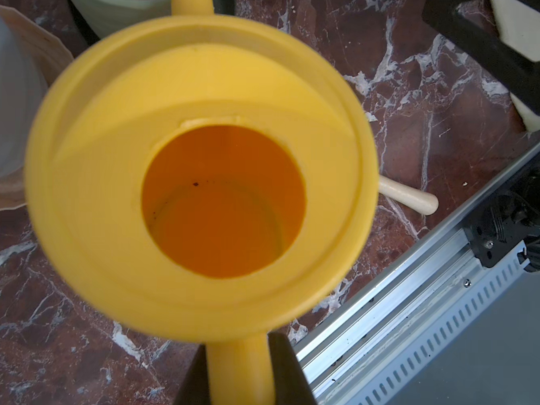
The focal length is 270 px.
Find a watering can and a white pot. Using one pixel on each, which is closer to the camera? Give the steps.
Watering can: pixel (231, 115), depth ≈ 6.9 cm
White pot: pixel (111, 11), depth ≈ 14.7 cm
Depths: 6.9 < 14.7
Closer to the camera: watering can
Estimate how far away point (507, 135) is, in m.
0.333
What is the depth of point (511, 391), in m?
0.373
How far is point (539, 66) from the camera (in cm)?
12.7
